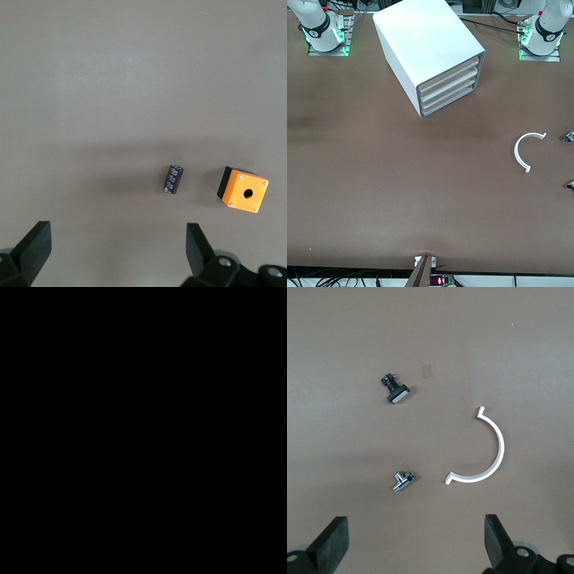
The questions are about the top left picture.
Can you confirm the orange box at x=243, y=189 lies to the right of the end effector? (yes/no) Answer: yes
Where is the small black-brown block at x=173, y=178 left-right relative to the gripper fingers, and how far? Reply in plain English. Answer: Relative to the jaws, the side-to-side position of the small black-brown block at x=173, y=178 is 10.0 centimetres right.
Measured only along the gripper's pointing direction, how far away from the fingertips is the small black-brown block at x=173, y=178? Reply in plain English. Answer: Only counting the approach direction, the small black-brown block at x=173, y=178 is forward of the fingertip plane by 35.8 centimetres.
